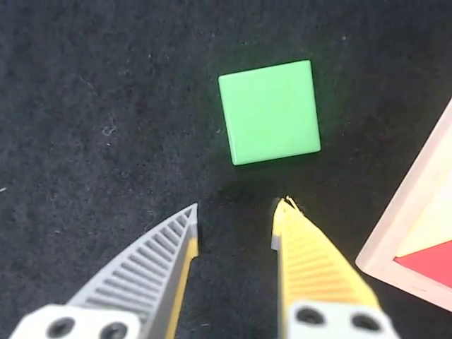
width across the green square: 0.035 meters.
